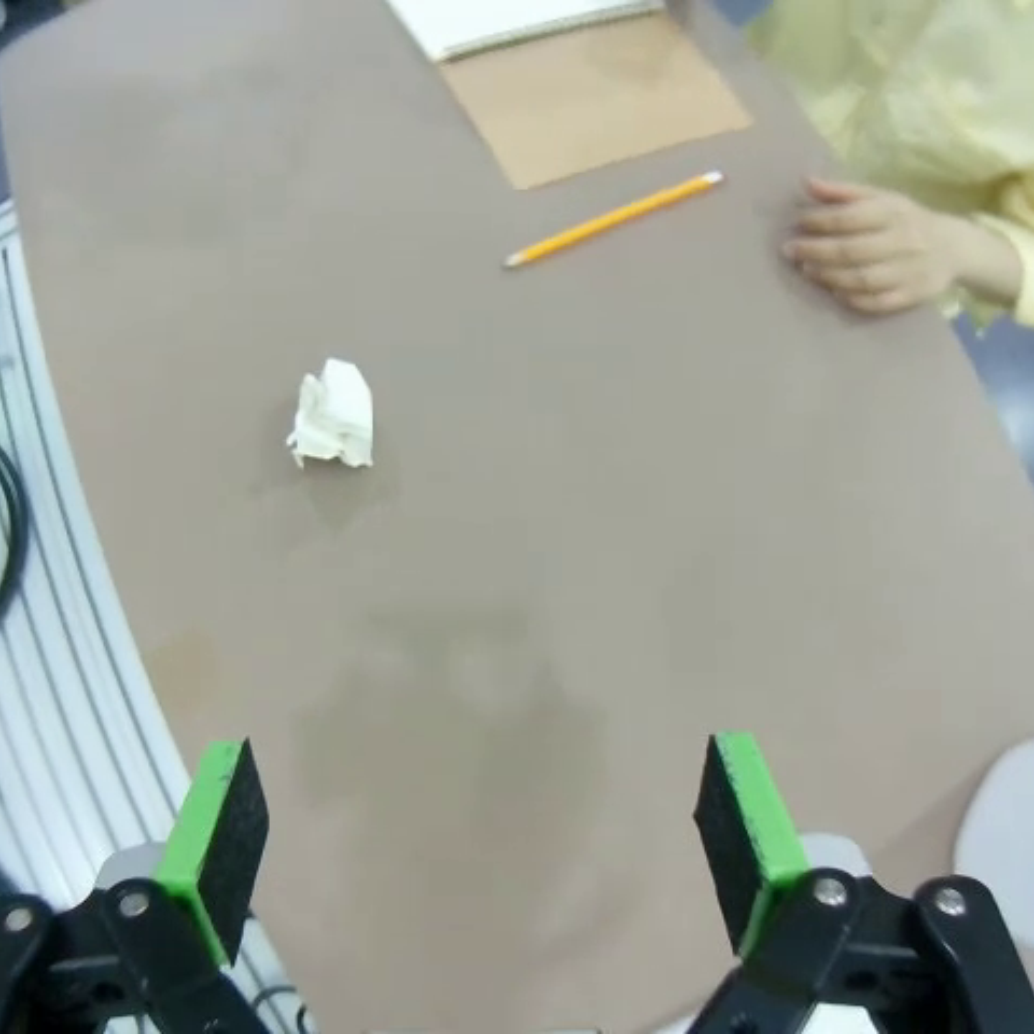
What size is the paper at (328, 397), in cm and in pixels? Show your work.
Actual span ≈ 5.5 cm
Endpoints: (328, 360), (328, 459)
Span in the image = 459 − 360 = 99 px
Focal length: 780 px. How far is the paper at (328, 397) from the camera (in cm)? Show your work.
Depth = focal length × actual span / span in the image = 780 × 5.5 / 99 = 43.3 cm
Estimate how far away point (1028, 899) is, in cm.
34.3
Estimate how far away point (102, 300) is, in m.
0.462
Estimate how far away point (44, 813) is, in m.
0.525
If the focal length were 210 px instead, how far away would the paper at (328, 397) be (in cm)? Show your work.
Depth = focal length × actual span / span in the image = 210 × 5.5 / 99 = 11.7 cm
